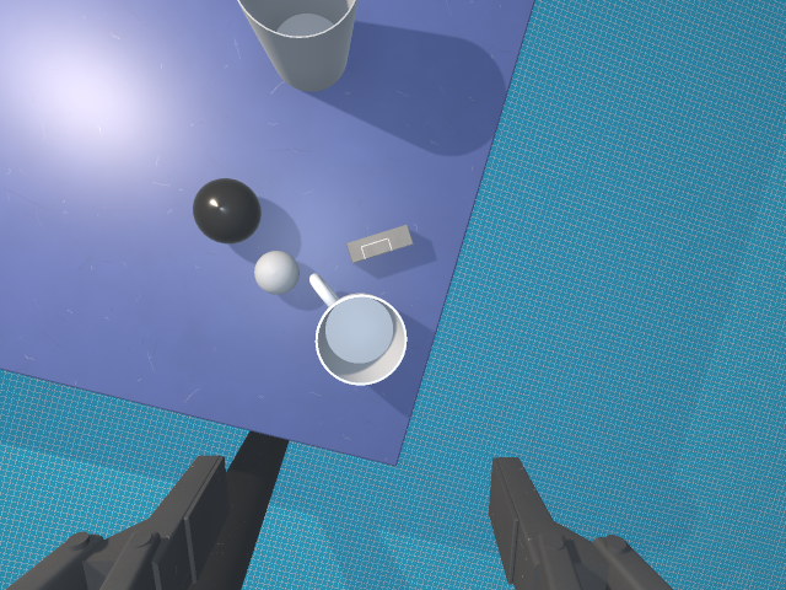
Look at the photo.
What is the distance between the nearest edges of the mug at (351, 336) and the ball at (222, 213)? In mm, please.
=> 63
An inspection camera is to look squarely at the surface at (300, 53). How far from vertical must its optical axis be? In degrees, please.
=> 86
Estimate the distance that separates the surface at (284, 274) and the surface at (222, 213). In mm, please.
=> 71
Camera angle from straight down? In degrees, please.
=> 7
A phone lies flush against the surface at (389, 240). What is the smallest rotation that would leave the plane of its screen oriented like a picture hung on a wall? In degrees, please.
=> 90
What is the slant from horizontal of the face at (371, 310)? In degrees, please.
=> 0
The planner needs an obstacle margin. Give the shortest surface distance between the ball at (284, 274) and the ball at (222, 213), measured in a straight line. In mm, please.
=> 19
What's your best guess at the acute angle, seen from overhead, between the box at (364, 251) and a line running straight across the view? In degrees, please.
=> 18
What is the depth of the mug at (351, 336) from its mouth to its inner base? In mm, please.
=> 61
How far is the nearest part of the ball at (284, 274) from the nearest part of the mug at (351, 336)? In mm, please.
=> 13
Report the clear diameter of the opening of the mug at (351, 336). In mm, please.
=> 73
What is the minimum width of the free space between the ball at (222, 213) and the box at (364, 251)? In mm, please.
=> 78
